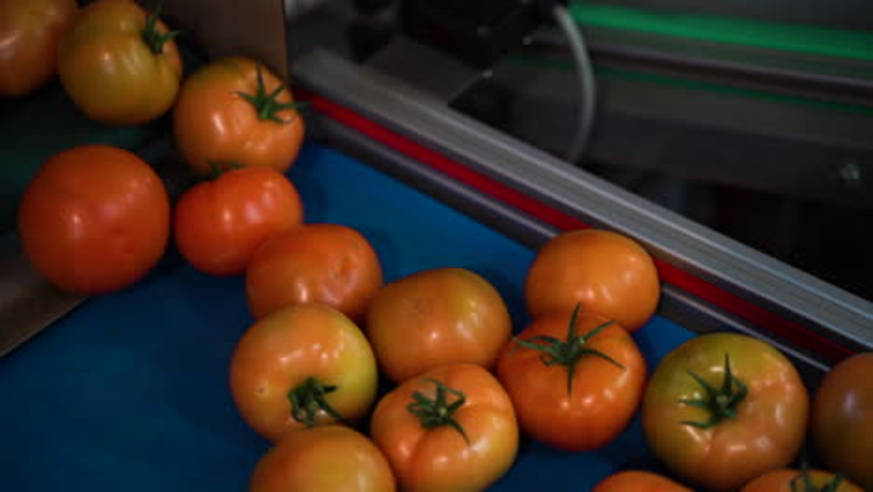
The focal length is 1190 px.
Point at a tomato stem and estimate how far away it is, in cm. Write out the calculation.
Pixel: (568, 347)
Edge pixels: (515, 341), (623, 366)
Apparent size = √((623 − 515)² + (366 − 341)²) = 111 px
Real size ≈ 5.1 cm
Distance from the camera = focal length × real size / apparent size = 1190 × 5.1 / 111 = 54.7 cm
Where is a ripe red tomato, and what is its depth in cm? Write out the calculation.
Pixel: (94, 218)
Edge pixels: (25, 252), (163, 187)
Apparent size = √((163 − 25)² + (252 − 187)²) = 153 px
Real size ≈ 7.7 cm
Distance from the camera = focal length × real size / apparent size = 1190 × 7.7 / 153 = 59.9 cm
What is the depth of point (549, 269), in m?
0.598
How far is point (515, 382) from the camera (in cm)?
55.2
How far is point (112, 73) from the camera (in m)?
0.636
